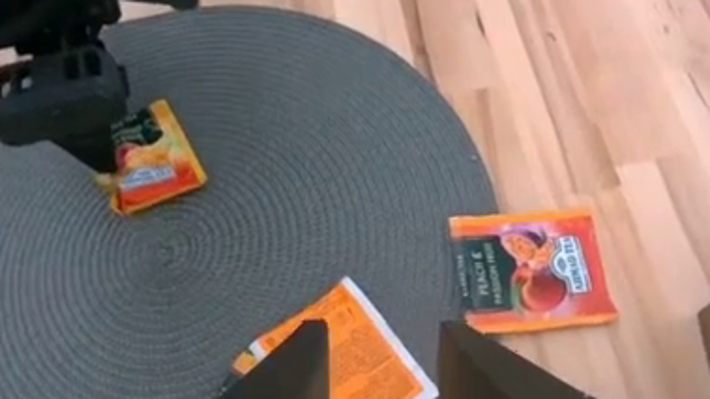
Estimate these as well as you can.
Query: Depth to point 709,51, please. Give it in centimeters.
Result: Approx. 38.1 centimeters.
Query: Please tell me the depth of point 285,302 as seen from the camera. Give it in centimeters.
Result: Approx. 32.3 centimeters.
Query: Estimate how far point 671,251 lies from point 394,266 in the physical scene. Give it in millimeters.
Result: Approx. 145 millimeters.
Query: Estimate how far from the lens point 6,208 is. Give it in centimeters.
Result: Approx. 36.6 centimeters.
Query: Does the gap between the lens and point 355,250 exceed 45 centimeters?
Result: No.
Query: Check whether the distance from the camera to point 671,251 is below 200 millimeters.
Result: No.
